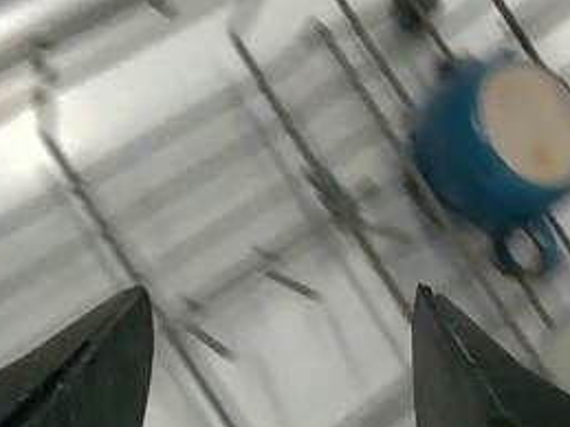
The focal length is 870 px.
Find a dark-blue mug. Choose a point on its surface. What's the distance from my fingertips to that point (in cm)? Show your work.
Where the fingertips would meet: at (278, 312), depth ~ 14.9 cm
Dark-blue mug: at (500, 137), depth ~ 39.2 cm
Forward = object depth - fingertip depth = 39.2 - 14.9 = 24.3 cm
Right of the fingertips ~ 9.2 cm
Down from the fingertips ~ -4.9 cm
Total distance = sqrt(forward**2 + right**2 + down**2) = sqrt(24.3**2 + 9.2**2 + (-4.9)**2) = 26.4 cm
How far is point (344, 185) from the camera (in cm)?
48.2
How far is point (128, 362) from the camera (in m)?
0.13
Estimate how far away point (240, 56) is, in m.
0.48
